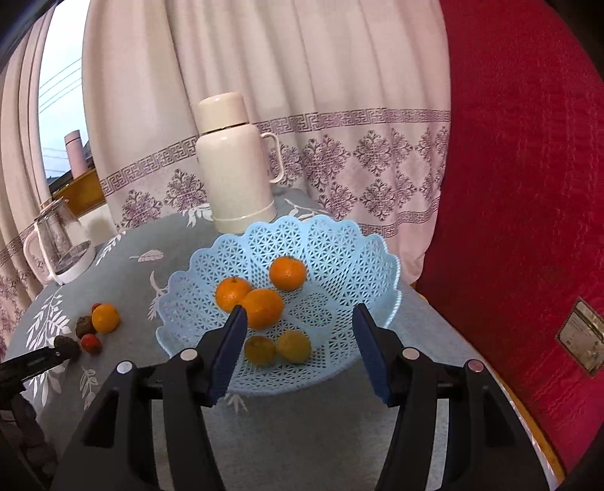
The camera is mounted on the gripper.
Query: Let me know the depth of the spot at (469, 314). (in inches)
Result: Approximately 31.0 in
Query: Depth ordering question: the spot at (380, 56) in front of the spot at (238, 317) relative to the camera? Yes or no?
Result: No
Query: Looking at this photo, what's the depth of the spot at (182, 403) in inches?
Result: Approximately 1.9 in
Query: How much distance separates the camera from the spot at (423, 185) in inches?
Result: Approximately 30.9 in
